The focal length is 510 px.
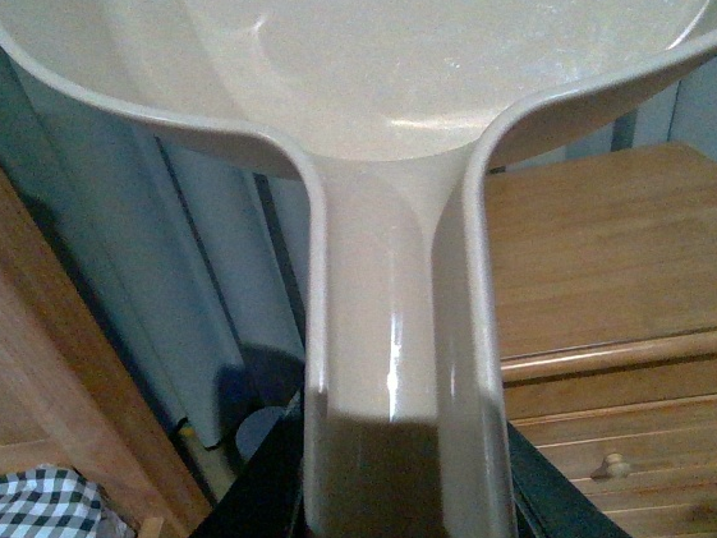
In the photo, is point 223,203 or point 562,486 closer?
point 562,486

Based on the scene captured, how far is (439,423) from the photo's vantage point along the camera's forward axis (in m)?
0.084

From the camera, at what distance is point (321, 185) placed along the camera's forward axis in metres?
0.086

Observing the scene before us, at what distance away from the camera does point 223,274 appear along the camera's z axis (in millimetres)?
868

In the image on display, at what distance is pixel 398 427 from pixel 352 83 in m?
0.123

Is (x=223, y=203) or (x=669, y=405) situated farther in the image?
(x=223, y=203)

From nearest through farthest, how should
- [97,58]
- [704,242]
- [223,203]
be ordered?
[97,58], [704,242], [223,203]

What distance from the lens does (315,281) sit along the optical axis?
3.18 inches

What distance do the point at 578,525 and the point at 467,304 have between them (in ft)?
0.110

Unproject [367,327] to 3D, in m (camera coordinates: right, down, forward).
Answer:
(0.001, 0.010, 0.090)

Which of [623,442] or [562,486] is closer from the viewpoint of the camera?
[562,486]

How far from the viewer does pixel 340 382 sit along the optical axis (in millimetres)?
81

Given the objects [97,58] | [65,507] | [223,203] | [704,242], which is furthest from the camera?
[223,203]

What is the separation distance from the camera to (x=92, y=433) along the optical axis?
45.7cm

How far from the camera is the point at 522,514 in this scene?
0.073 metres

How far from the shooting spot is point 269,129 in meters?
0.090

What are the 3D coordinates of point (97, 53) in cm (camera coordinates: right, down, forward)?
(-8.4, -7.0, 16.2)

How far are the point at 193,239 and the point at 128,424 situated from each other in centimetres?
44.3

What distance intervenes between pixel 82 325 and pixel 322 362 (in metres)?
0.434

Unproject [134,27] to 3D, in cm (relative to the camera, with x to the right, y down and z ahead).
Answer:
(-7.8, -8.5, 17.7)

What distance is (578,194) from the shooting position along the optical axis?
724 millimetres

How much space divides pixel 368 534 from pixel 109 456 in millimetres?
489

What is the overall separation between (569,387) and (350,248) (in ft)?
1.554
